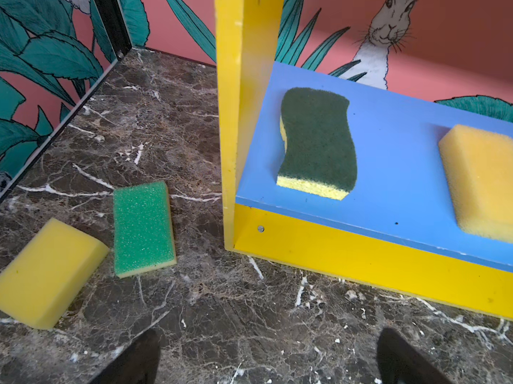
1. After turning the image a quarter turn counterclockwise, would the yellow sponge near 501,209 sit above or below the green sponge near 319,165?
above
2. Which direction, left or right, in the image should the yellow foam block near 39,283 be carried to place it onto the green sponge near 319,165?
right
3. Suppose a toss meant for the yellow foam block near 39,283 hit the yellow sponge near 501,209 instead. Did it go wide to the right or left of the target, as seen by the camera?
right
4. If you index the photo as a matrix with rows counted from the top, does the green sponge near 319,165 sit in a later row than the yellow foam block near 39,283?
no
